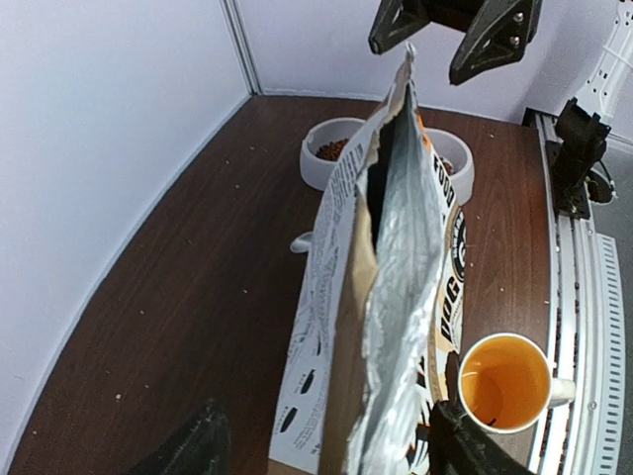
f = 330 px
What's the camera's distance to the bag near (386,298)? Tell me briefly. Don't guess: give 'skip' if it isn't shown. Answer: From the viewpoint of this photo, the bag near (386,298) is 8.7 centimeters away.
